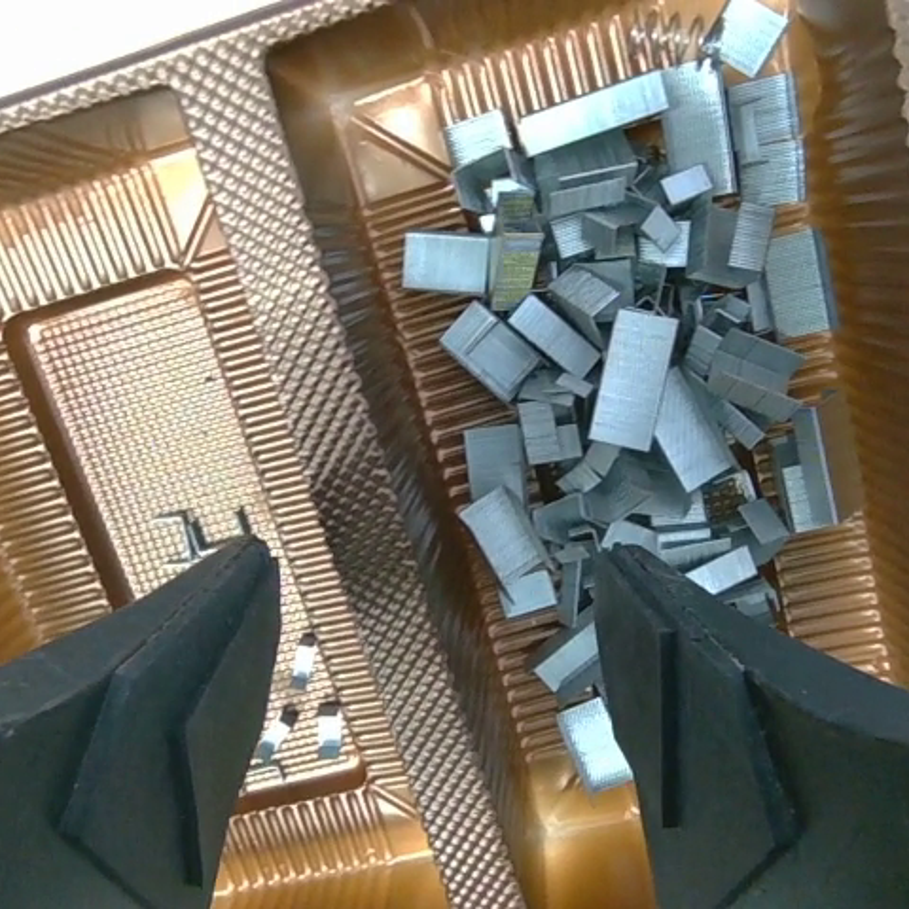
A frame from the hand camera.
<question>Compute the lateral displacement of the brown tray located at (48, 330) from the center of the fingertips.
a: left: 92 mm
b: right: 92 mm</question>
<answer>a: left: 92 mm</answer>
<question>what depth is the brown tray at
a: 274 mm
b: 192 mm</question>
<answer>b: 192 mm</answer>
